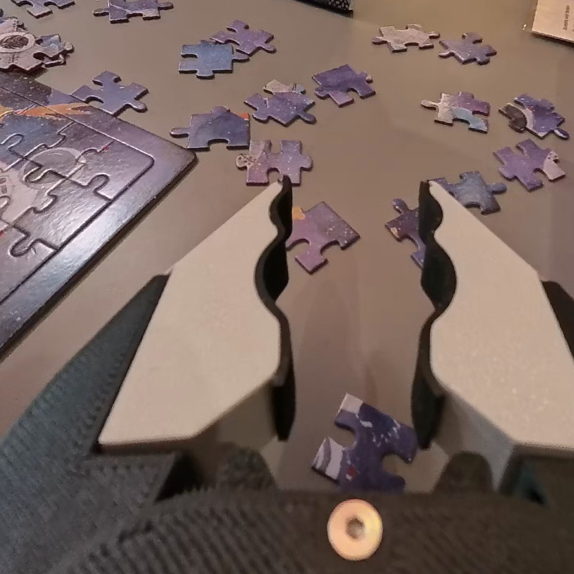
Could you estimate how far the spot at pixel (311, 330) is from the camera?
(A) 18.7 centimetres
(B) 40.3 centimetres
(A) 18.7 centimetres
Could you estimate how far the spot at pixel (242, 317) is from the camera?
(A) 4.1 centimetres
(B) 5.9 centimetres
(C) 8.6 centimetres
(C) 8.6 centimetres
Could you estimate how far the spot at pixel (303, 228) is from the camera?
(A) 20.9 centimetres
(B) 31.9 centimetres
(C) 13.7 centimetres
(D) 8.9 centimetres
(A) 20.9 centimetres
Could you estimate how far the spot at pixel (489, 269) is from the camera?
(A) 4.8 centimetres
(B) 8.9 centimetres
(B) 8.9 centimetres
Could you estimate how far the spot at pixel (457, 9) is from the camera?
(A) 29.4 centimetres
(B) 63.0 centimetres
(A) 29.4 centimetres
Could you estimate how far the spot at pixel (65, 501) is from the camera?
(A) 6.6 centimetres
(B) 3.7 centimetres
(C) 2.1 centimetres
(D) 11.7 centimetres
(A) 6.6 centimetres
